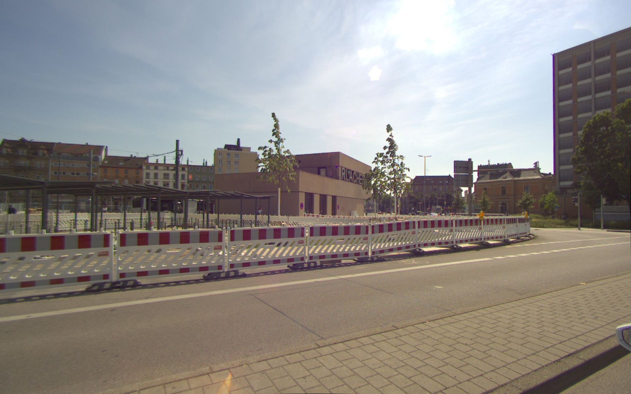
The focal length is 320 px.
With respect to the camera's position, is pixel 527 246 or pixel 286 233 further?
pixel 527 246

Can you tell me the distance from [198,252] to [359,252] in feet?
18.0

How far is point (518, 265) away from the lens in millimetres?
8119

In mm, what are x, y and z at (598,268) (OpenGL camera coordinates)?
(6681, -1567, -7688)

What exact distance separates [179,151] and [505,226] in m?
24.5

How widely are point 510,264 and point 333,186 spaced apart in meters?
26.0

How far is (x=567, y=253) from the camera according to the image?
1026 centimetres

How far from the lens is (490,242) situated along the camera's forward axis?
44.6 ft

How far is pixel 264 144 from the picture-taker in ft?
47.9

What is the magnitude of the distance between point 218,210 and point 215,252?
817 inches

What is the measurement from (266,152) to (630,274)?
40.8 feet

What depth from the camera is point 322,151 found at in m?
35.9

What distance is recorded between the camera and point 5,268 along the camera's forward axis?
25.6ft

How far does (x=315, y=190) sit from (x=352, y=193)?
10.6m

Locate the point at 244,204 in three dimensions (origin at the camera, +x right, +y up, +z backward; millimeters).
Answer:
(-6560, -458, -28926)

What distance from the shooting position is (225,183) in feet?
98.3

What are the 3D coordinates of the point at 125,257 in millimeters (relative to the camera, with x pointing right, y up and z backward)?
(-5592, -1626, -9389)

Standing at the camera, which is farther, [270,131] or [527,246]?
[270,131]

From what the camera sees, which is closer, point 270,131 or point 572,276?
point 572,276

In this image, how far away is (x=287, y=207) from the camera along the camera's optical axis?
27103mm

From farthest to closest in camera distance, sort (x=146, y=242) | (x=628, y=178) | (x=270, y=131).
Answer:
(x=628, y=178) → (x=270, y=131) → (x=146, y=242)

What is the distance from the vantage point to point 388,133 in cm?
1737

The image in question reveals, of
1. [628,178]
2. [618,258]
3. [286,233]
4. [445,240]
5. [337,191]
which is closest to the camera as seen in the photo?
[286,233]
